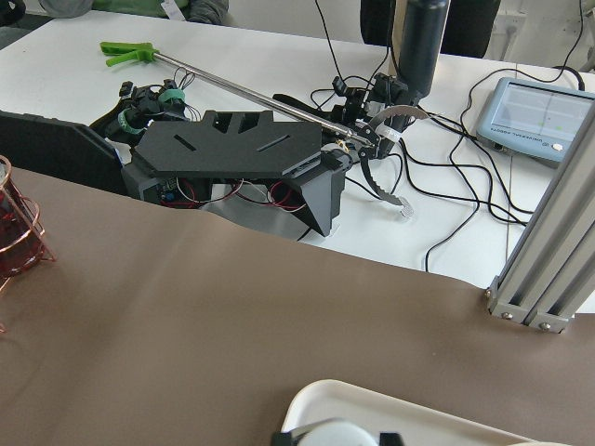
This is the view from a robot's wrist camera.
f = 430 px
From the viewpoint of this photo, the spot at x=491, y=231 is 0.616 m away.
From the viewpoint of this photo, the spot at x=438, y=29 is 0.761 m away.
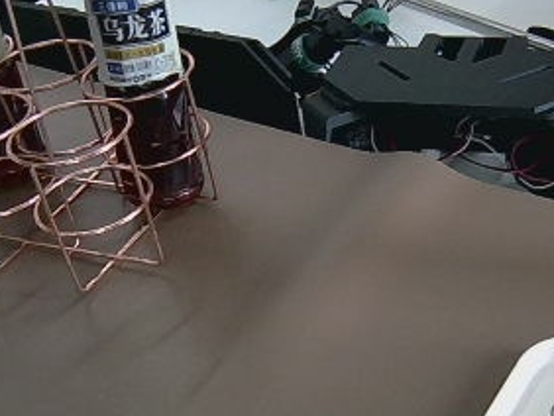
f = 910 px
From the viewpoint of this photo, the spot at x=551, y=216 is 0.669 m away.
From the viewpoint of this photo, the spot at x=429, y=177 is 0.730 m away.
